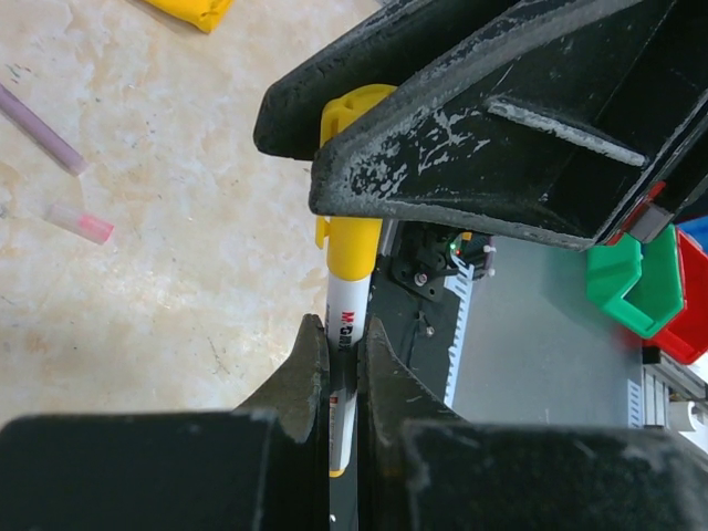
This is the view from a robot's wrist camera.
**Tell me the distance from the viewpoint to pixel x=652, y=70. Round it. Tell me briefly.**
Its depth is about 10 cm.

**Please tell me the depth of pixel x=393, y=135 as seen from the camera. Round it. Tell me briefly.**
That's 8 cm.

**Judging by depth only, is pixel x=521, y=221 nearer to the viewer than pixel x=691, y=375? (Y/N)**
Y.

